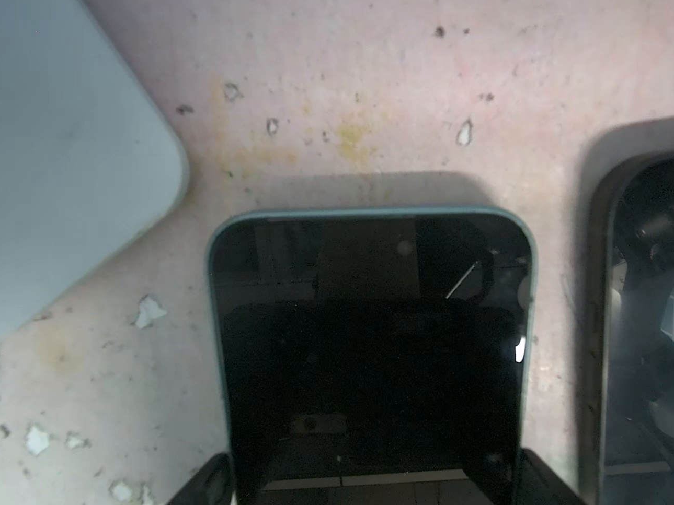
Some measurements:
depth at the point at (485, 468)	8.2 cm
range to the point at (643, 164)	7.2 cm
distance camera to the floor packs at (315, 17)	not in view
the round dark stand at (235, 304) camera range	no round dark stand in this image
